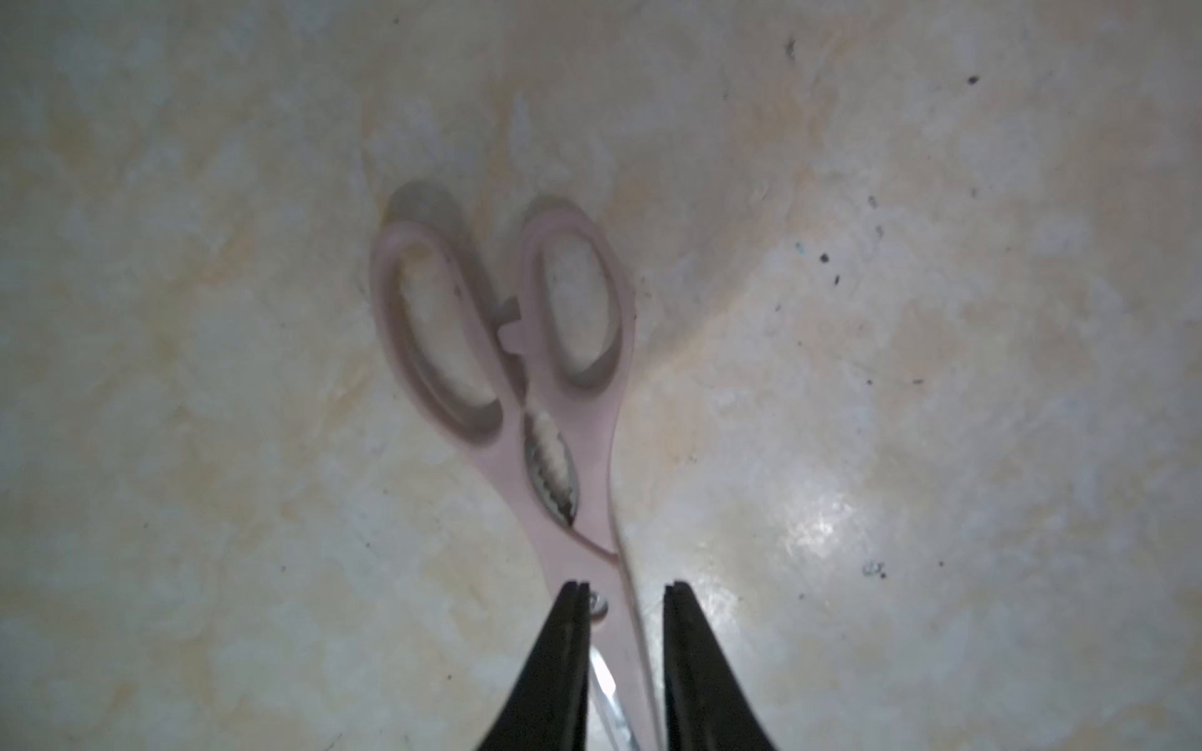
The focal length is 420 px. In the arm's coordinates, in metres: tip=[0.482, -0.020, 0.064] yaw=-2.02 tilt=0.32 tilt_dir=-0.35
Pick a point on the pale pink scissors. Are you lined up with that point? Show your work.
Pale pink scissors: at (578, 551)
Going straight down, the gripper lands at: (613, 512)
Offset right in the image ≈ -0.012 m
Offset up in the image ≈ -0.012 m
Image right, in the arm's axes = (cos(yaw), sin(yaw)) = (cos(-2.02), sin(-2.02)) = (-0.434, -0.901)
Image up, in the arm's axes = (-sin(yaw), cos(yaw)) = (0.901, -0.434)
Move = offset right × image right + offset up × image up = -0.012 × (-0.434, -0.901) + (-0.012) × (0.901, -0.434) = (-0.006, 0.016) m
Target = tip + move = (0.482, -0.020) + (-0.006, 0.016) = (0.476, -0.004) m
Distance to move = √((-0.006)² + 0.016²) = 0.017 m
Lined up (within 0.02 m)? 0.017 < 0.02, so yes
